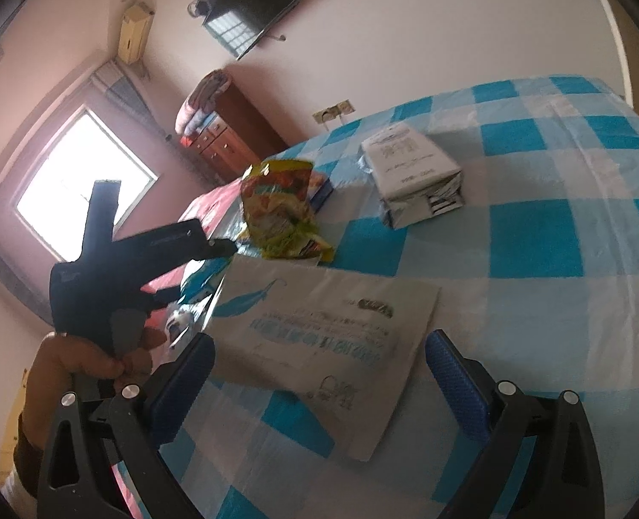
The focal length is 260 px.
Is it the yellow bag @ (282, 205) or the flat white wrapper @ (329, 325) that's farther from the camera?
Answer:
The yellow bag is the more distant one.
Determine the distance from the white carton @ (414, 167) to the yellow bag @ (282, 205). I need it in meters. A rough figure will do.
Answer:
The distance is about 0.09 m.
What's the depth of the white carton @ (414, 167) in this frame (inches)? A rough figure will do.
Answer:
Close to 6 in.
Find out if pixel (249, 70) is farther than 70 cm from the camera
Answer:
yes
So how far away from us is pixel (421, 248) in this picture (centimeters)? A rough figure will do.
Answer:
Roughly 15 cm.
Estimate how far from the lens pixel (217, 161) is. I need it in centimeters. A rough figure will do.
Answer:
Depth: 230 cm.
